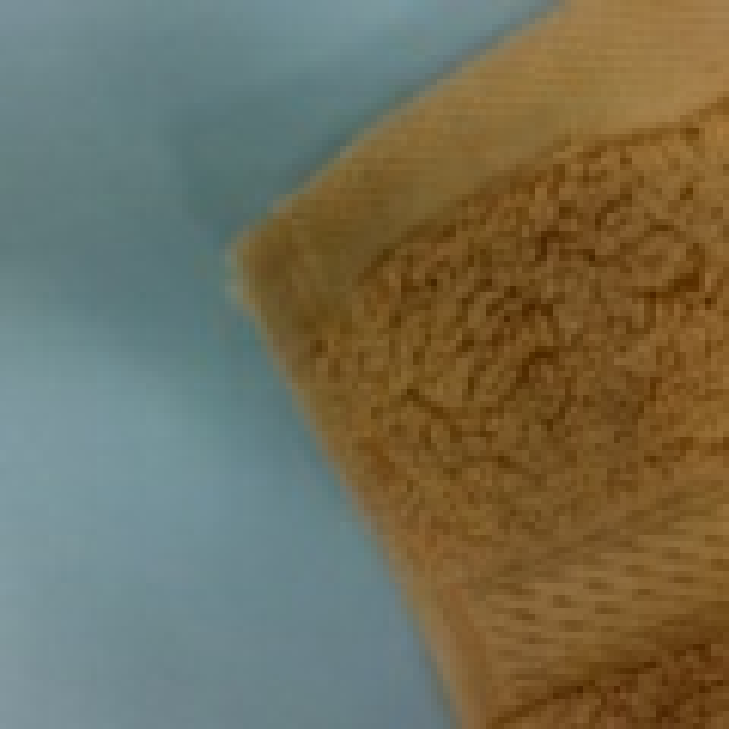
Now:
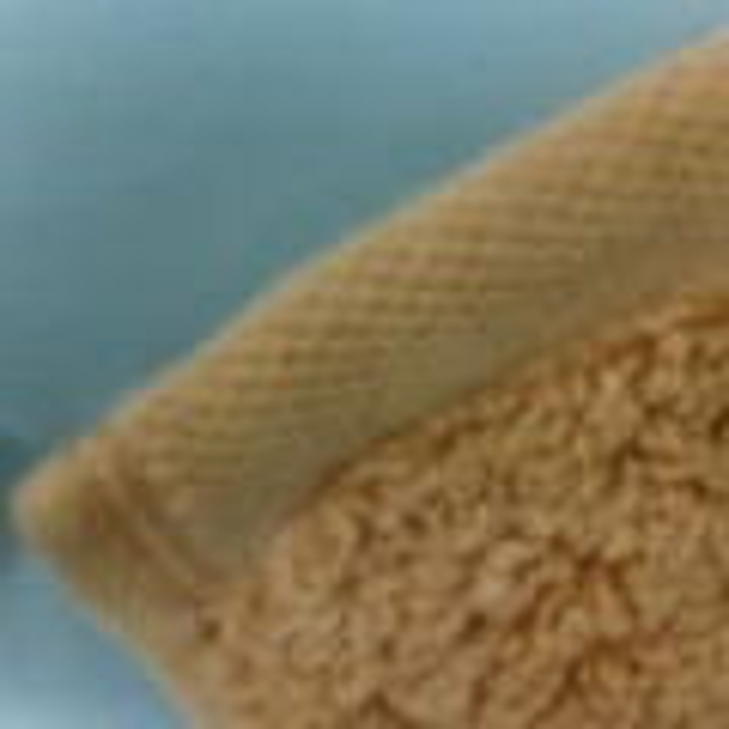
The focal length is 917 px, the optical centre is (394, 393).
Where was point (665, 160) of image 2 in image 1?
[563, 63]
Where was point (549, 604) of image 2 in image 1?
[510, 328]
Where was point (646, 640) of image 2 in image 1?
[566, 349]
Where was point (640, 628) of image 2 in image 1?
[562, 342]
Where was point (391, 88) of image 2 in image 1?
[412, 28]
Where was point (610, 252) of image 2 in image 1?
[536, 115]
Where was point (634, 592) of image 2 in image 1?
[558, 319]
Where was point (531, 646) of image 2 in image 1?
[500, 354]
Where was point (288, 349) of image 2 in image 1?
[365, 171]
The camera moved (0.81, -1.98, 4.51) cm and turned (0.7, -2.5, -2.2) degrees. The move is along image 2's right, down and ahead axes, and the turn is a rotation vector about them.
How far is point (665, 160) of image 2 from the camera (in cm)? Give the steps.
Same point in image 1: (563, 63)
Lens distortion: small
With the camera's turn undone = (563, 63) rotated by (-0.7, 2.5, 2.2) degrees = (616, 80)
Disparity in y = 80 − 160 = -80 px
Pixels from centre = 80 − 393 = -313 px
Depth = (focal length × move down − pixels from centre × move ahead) ÷ disparity = (917 × (-1.98) − (-313) × 4.51) ÷ (-80) = (-1815.66 − (-1411.63)) ÷ (-80) = -404.03 ÷ (-80) = 5.1 cm
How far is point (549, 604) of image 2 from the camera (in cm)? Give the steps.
Same point in image 1: (510, 328)
Lens distortion: small
With the camera's turn undone = (510, 328) rotated by (-0.7, 2.5, 2.2) degrees = (553, 344)
Disparity in y = 344 − 604 = -260 px
Pixels from centre = 344 − 393 = -49 px
Depth = (focal length × move down − pixels from centre × move ahead) ÷ disparity = (917 × (-1.98) − (-49) × 4.51) ÷ (-260) = (-1815.66 − (-220.99)) ÷ (-260) = -1594.67 ÷ (-260) = 6.1 cm
